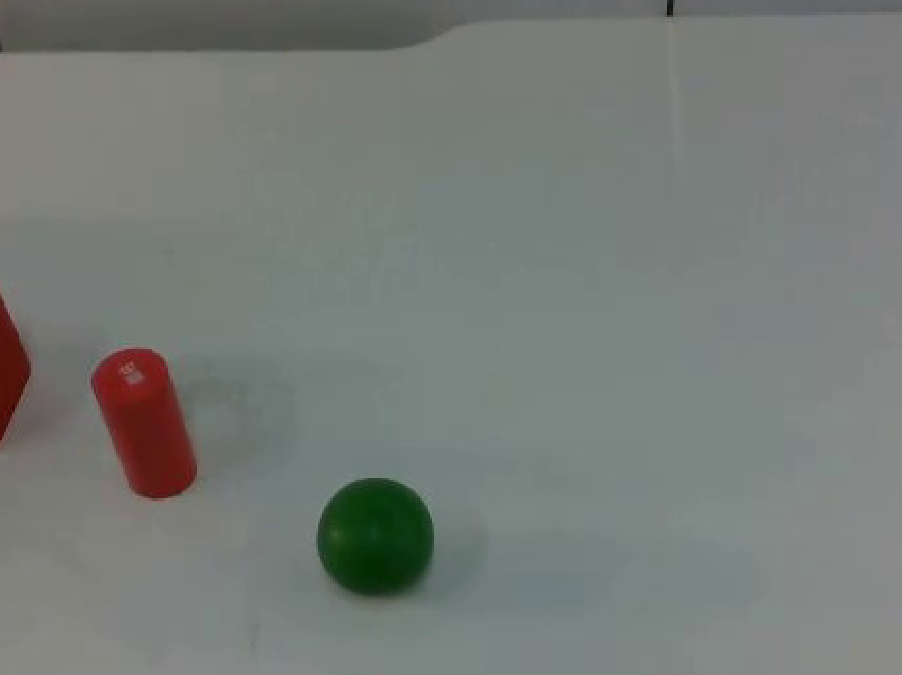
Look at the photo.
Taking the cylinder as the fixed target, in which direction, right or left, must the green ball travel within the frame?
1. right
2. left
2
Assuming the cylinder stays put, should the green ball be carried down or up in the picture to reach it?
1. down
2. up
2
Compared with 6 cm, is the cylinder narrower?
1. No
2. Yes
2
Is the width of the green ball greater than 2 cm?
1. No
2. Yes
2
